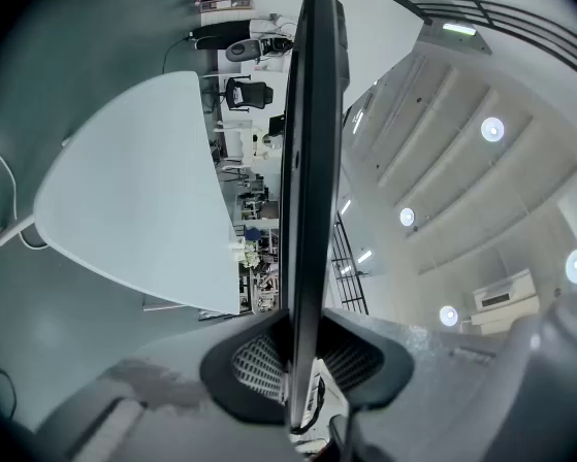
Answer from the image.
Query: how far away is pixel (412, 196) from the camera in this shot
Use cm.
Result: Approximately 464 centimetres
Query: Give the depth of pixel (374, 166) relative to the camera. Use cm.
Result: Approximately 611 centimetres
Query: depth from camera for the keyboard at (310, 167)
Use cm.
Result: Approximately 6 centimetres
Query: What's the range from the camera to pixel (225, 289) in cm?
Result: Approximately 83 centimetres
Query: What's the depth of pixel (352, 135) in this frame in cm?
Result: Approximately 664 centimetres
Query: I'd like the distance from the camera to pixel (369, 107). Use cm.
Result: Approximately 535 centimetres
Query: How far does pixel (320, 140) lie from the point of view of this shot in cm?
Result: Approximately 6 centimetres
